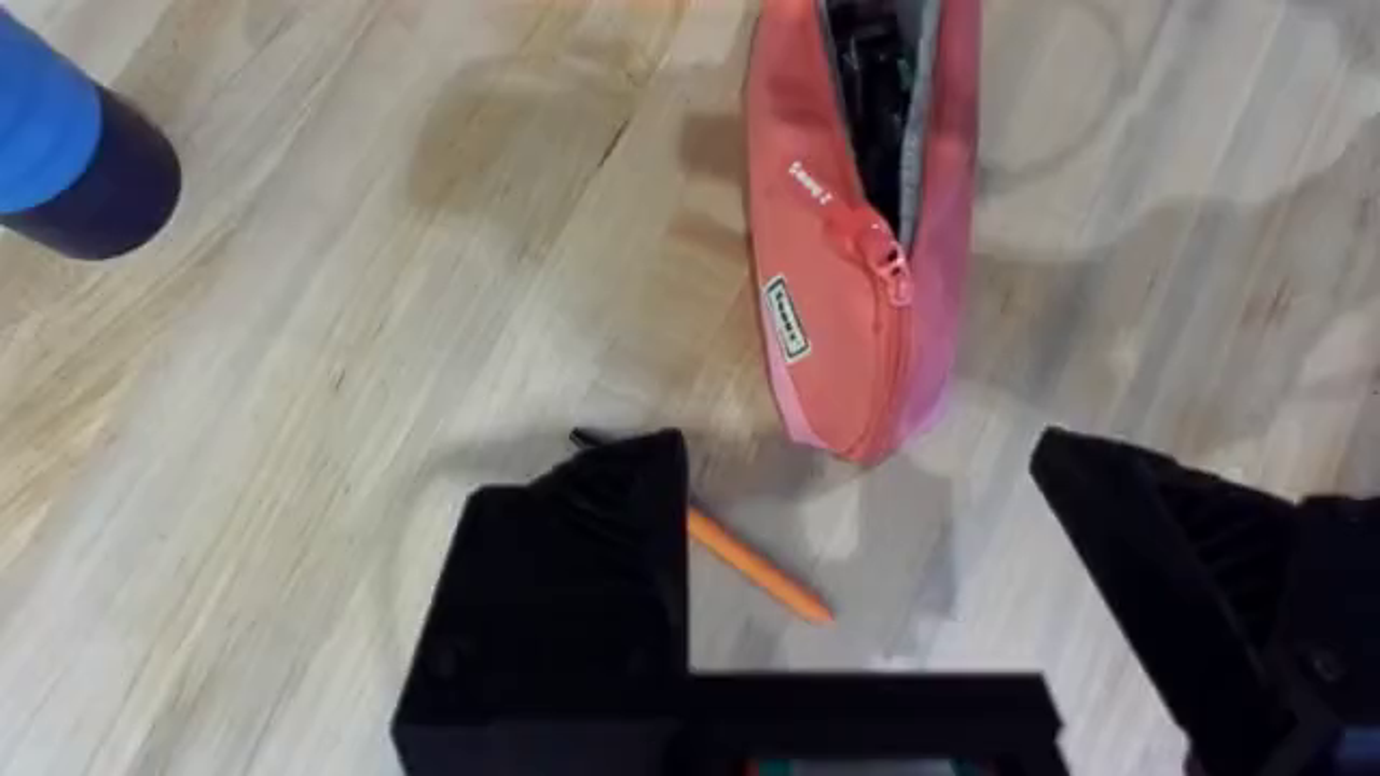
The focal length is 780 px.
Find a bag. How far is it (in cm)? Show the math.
Position in the image: (865, 63)
Edges: (751, 226), (968, 233)
Size in the image = √((968 − 751)² + (233 − 226)²) = 217 px
Actual size ≈ 9.1 cm
Distance from the camera = focal length × actual size ÷ size in the image = 780 × 9.1 ÷ 217 = 32.7 cm
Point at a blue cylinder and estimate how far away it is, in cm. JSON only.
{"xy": [89, 160], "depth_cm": 32.2}
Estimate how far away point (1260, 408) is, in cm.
39.1
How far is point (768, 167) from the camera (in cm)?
32.9
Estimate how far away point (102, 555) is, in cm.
35.1
